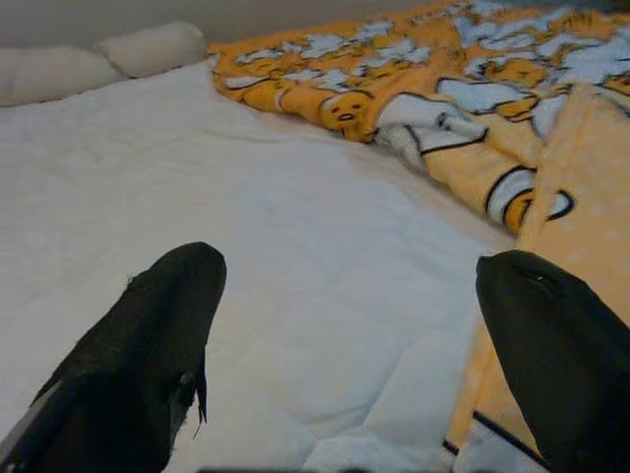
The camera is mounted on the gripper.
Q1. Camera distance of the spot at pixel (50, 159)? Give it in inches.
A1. 30.7 in.

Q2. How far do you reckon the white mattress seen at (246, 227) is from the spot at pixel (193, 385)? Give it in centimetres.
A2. 43.1 cm.

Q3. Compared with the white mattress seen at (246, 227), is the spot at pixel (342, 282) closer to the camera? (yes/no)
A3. Yes.

